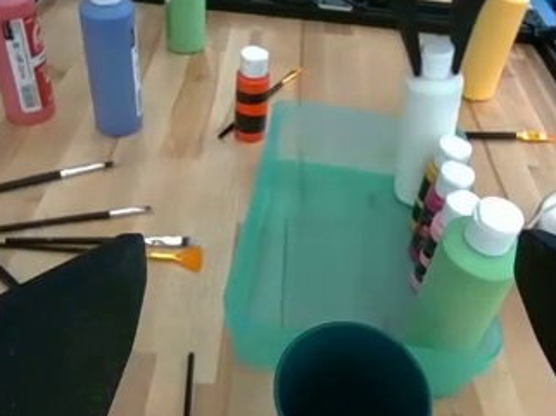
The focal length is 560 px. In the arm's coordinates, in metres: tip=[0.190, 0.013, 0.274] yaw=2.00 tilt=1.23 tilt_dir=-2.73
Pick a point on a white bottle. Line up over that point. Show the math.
White bottle: at (430, 109)
Going straight down, the gripper lands: below the image
Offset right in the image: about 0.114 m
Offset up in the image: about 0.312 m
Image right, in the arm's axes = (cos(yaw), sin(yaw)) = (cos(2.00), sin(2.00)) = (-0.416, 0.909)
Image up, in the arm's axes = (-sin(yaw), cos(yaw)) = (-0.909, -0.416)
Move = offset right * image right + offset up * image up = 0.114 * (-0.416, 0.909) + 0.312 * (-0.909, -0.416) = (-0.331, -0.026) m
New position = tip + move = (0.190, 0.013) + (-0.331, -0.026) = (-0.141, -0.013) m
Distance to move = sqrt((-0.331)^2 + (-0.026)^2) = 0.332 m
Lined up before moving (within 0.02 m)? 0.332 >= 0.02, so no
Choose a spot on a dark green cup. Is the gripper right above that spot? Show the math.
Dark green cup: at (351, 387)
Going straight down, the gripper lands: below the image
Offset right in the image: about 0.040 m
Offset up in the image: about 0.102 m
Image right, in the arm's axes = (cos(yaw), sin(yaw)) = (cos(2.00), sin(2.00)) = (-0.416, 0.909)
Image up, in the arm's axes = (-sin(yaw), cos(yaw)) = (-0.909, -0.416)
Move = offset right * image right + offset up * image up = 0.040 * (-0.416, 0.909) + 0.102 * (-0.909, -0.416) = (-0.109, -0.006) m
New position = tip + move = (0.190, 0.013) + (-0.109, -0.006) = (0.081, 0.007) m
Distance to move = sqrt((-0.109)^2 + (-0.006)^2) = 0.109 m
Lined up (within 0.02 m)? 0.109 >= 0.02, so no
